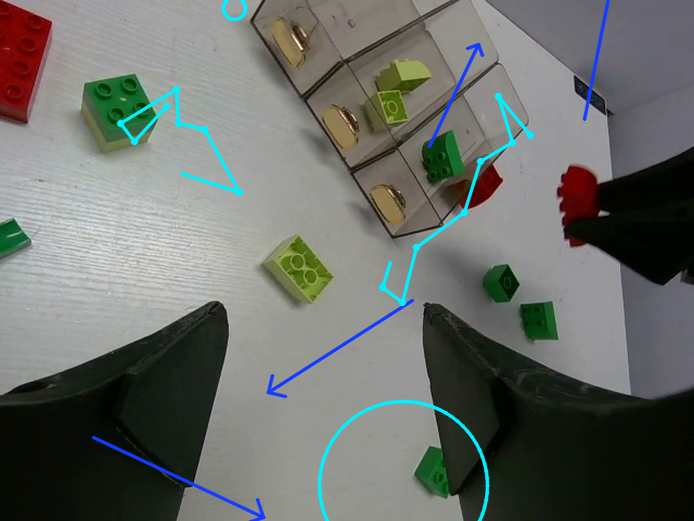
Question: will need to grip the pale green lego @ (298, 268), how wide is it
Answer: 36 millimetres

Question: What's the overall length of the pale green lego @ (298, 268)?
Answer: 52 millimetres

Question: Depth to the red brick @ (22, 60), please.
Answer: 250 millimetres

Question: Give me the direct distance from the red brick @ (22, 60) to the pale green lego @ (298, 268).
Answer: 218 millimetres

